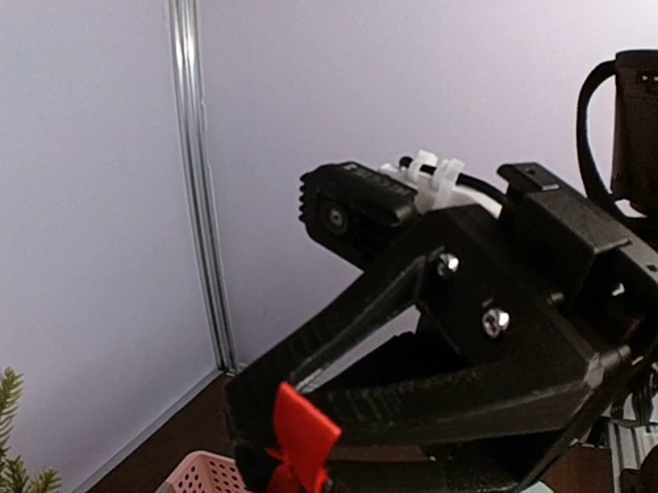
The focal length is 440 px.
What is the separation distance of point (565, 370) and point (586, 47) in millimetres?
556

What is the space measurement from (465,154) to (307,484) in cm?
56.0

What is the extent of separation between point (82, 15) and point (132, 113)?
0.581ft

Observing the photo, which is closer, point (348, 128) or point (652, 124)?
point (652, 124)

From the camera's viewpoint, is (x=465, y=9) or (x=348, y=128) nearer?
(x=465, y=9)

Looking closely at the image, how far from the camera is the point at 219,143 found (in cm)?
73.6

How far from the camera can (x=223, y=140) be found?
2.394 ft

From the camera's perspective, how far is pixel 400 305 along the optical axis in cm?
11.3

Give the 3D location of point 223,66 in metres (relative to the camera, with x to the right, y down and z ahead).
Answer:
(-0.175, -0.304, 0.688)

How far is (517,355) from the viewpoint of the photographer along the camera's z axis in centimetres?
8.4

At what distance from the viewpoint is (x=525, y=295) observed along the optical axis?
0.091 meters

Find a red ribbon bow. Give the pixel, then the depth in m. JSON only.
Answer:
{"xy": [303, 431], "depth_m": 0.077}

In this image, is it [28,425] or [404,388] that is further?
[28,425]

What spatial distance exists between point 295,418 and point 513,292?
0.055 meters

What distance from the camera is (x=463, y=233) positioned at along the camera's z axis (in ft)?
0.353

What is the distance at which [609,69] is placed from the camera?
0.148 meters

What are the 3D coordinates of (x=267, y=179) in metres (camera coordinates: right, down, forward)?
(-0.100, -0.110, 0.716)

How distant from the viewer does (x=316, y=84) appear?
634mm
